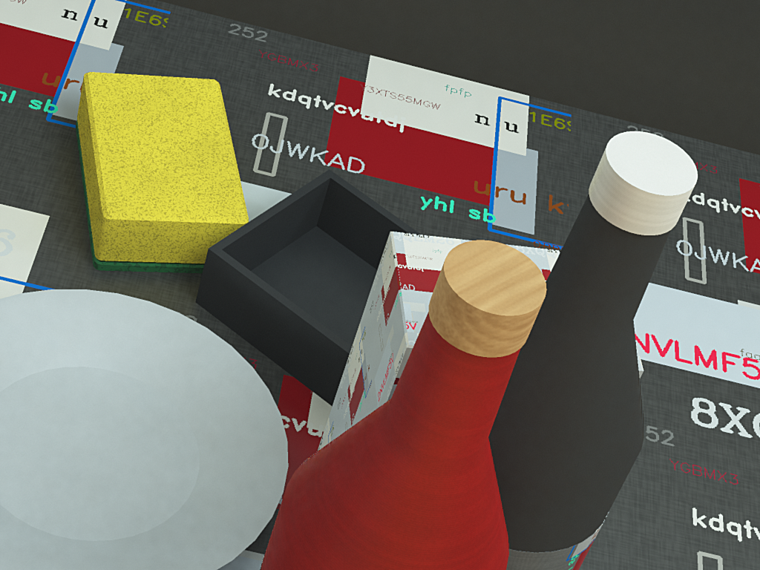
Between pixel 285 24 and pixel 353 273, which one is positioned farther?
pixel 285 24

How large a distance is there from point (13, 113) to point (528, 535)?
0.46 m

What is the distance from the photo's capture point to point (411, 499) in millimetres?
540

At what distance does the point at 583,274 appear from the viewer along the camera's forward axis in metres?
0.58

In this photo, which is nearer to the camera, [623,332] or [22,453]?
[623,332]

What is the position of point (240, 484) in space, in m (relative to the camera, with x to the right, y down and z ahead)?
(-0.062, 0.089, 0.806)

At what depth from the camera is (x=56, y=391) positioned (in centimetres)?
82.9

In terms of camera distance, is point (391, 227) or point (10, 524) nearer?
point (10, 524)

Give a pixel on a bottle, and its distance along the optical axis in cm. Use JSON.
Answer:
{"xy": [586, 360], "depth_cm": 59.5}

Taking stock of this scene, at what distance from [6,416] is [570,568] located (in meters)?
0.29

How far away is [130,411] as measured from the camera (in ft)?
2.73

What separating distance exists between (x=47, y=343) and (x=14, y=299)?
0.03 metres

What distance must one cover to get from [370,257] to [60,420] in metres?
0.20

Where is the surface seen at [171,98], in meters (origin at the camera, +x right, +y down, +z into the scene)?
(-0.110, -0.098, 0.945)

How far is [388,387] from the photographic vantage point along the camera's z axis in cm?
70.4

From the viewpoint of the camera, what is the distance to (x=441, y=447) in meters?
0.53

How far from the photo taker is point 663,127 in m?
1.22

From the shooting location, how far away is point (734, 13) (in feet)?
3.79
